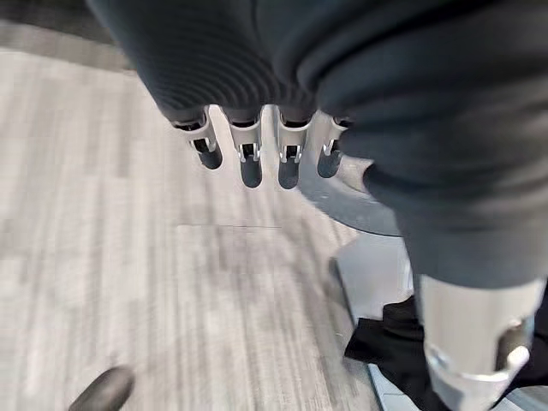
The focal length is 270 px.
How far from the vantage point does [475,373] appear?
8.2cm

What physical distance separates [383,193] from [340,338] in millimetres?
657

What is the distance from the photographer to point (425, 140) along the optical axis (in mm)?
51

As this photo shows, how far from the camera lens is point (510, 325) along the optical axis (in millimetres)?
70

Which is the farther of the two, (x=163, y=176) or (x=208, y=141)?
(x=163, y=176)

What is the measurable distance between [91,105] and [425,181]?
0.824 meters

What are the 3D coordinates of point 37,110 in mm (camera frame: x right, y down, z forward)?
(-539, -246, 590)

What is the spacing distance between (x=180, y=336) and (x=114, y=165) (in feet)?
1.335

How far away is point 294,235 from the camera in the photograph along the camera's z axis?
737 mm

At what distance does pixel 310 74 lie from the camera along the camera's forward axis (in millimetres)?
56

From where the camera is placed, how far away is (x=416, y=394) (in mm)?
498

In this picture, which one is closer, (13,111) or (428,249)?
(428,249)

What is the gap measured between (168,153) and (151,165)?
2.31 inches

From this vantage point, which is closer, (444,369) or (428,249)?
(428,249)

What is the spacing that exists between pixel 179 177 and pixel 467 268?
2.248 feet

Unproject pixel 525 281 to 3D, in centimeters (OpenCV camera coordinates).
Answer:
(5.6, 1.4, 6.1)

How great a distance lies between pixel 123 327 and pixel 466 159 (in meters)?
0.559

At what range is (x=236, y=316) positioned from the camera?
0.565 meters

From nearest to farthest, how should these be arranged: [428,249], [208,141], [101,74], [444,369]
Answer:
1. [428,249]
2. [444,369]
3. [208,141]
4. [101,74]

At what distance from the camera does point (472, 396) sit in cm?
9.1

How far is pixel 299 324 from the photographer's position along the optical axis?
61.6cm

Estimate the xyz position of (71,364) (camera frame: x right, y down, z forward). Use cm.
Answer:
(-32.7, 22.3, 41.9)

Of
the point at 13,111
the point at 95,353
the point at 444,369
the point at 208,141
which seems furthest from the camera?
the point at 13,111
